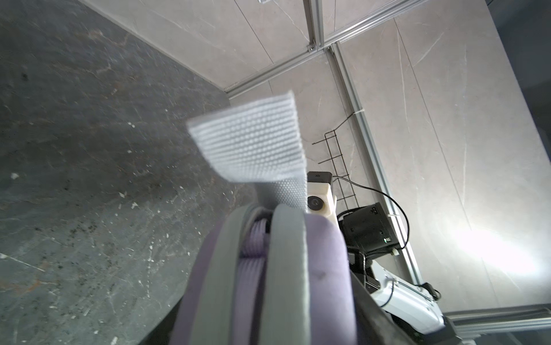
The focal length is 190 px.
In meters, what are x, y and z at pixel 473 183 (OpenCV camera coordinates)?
(0.657, 0.058, 0.637)

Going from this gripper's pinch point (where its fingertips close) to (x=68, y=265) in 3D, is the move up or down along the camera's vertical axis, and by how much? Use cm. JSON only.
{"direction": "down", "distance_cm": 6.3}

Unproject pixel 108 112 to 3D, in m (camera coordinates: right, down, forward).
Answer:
(-0.286, -0.085, 0.331)

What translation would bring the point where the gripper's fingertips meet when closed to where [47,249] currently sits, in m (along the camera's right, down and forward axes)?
(-0.259, 0.040, 0.125)

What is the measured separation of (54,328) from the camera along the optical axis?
207mm

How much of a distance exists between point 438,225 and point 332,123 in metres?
0.495

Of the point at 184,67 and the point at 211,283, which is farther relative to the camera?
the point at 184,67

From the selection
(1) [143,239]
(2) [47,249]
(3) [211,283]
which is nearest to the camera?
(3) [211,283]

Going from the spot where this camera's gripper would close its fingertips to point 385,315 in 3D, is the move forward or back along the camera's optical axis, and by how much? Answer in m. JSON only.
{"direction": "back", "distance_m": 0.029}

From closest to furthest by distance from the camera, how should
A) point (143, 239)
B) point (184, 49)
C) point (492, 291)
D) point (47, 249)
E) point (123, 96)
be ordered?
point (47, 249), point (143, 239), point (123, 96), point (184, 49), point (492, 291)

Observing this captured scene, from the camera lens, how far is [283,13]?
1.851ft

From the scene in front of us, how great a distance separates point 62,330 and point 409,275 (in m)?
0.871

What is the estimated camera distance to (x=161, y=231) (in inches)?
13.99

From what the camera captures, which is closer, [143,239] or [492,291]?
[143,239]

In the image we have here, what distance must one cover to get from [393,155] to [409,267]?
37.2 cm

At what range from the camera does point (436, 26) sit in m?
0.662

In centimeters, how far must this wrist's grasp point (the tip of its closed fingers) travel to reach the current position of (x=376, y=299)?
33.7

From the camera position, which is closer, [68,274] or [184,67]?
[68,274]

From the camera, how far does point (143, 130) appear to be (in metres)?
0.387

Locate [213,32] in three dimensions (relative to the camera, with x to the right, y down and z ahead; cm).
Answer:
(-17.3, -34.6, 54.1)

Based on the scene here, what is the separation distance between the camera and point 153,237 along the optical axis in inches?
13.34

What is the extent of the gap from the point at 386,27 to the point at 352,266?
0.802m

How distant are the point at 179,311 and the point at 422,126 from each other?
84.2 centimetres

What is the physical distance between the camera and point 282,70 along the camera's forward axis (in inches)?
31.73

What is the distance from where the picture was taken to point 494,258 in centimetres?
62.3

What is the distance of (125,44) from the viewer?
0.405 metres

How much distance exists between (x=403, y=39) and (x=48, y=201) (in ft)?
3.227
